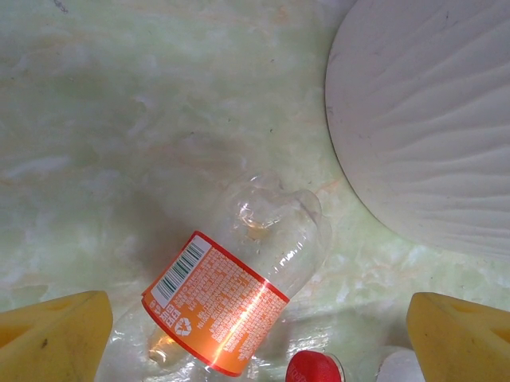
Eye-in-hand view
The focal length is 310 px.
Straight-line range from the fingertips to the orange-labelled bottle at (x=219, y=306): 1.6 inches.
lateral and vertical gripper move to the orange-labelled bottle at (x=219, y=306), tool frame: Left 0.6 inches, down 1.3 inches.
